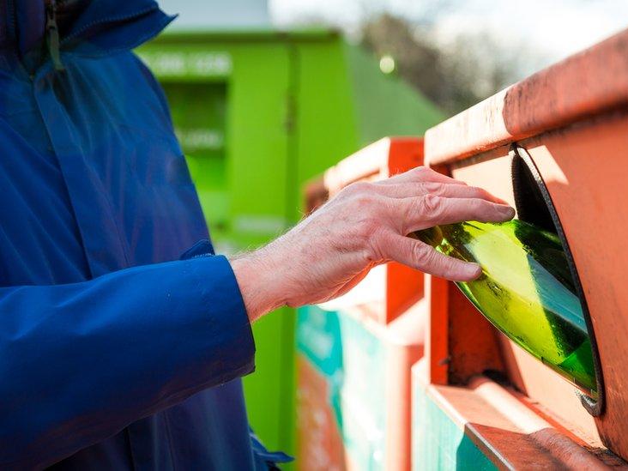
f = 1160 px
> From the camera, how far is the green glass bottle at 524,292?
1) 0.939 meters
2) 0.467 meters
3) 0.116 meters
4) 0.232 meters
1) 0.939 meters
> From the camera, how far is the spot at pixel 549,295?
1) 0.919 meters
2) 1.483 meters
1) 0.919 meters
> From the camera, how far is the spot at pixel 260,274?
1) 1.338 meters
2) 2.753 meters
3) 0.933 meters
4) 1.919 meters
3) 0.933 meters
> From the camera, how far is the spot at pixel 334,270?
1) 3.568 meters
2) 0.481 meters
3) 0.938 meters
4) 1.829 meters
3) 0.938 meters
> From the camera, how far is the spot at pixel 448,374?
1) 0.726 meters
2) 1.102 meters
2) 1.102 meters
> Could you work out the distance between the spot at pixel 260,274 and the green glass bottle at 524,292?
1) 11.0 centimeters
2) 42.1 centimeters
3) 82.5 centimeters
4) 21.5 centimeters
4) 21.5 centimeters
